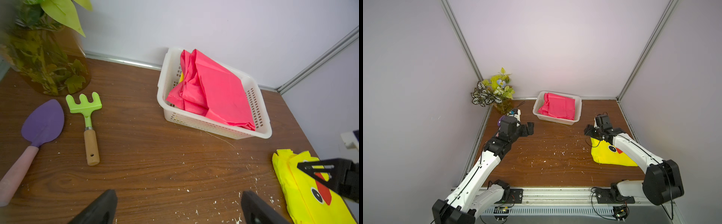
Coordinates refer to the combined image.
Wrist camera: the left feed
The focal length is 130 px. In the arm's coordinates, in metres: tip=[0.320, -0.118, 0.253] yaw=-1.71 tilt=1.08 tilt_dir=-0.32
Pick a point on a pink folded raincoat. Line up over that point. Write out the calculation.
Pink folded raincoat: pixel (217, 92)
Spot straight below the gripper: (145, 202)
Offset right in the image ≈ 0.152 m
Offset up in the image ≈ 0.244 m
Image right, in the arm's axes = (cos(yaw), sin(yaw)) = (cos(-1.71), sin(-1.71)) = (-0.139, -0.990)
Image up, in the arm's axes = (-sin(yaw), cos(yaw)) = (0.990, -0.139)
Move = offset right × image right + offset up × image up = 0.152 × (-0.139, -0.990) + 0.244 × (0.990, -0.139) = (0.220, -0.184) m
Target = tip + move = (0.320, -0.118) + (0.220, -0.184) = (0.540, -0.302) m
Length of the move = √(0.220² + (-0.184)²) = 0.287 m
Lined up already (within 0.02 m)? 0.287 ≥ 0.02, so no
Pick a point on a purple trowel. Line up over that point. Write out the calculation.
Purple trowel: pixel (42, 124)
Spot straight below the gripper: (145, 202)
Offset right in the image ≈ -0.258 m
Offset up in the image ≈ 0.145 m
Image right, in the arm's axes = (cos(yaw), sin(yaw)) = (cos(-1.71), sin(-1.71)) = (-0.139, -0.990)
Image up, in the arm's axes = (-sin(yaw), cos(yaw)) = (0.990, -0.139)
Move = offset right × image right + offset up × image up = -0.258 × (-0.139, -0.990) + 0.145 × (0.990, -0.139) = (0.179, 0.235) m
Target = tip + move = (0.320, -0.118) + (0.179, 0.235) = (0.499, 0.117) m
Length of the move = √(0.179² + 0.235²) = 0.295 m
Lined up already (within 0.02 m)? 0.295 ≥ 0.02, so no
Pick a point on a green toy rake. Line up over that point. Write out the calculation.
Green toy rake: pixel (85, 104)
Spot straight below the gripper: (145, 202)
Offset right in the image ≈ -0.187 m
Offset up in the image ≈ 0.205 m
Image right, in the arm's axes = (cos(yaw), sin(yaw)) = (cos(-1.71), sin(-1.71)) = (-0.139, -0.990)
Image up, in the arm's axes = (-sin(yaw), cos(yaw)) = (0.990, -0.139)
Move = offset right × image right + offset up × image up = -0.187 × (-0.139, -0.990) + 0.205 × (0.990, -0.139) = (0.229, 0.157) m
Target = tip + move = (0.320, -0.118) + (0.229, 0.157) = (0.549, 0.039) m
Length of the move = √(0.229² + 0.157²) = 0.278 m
Lined up already (within 0.02 m)? 0.278 ≥ 0.02, so no
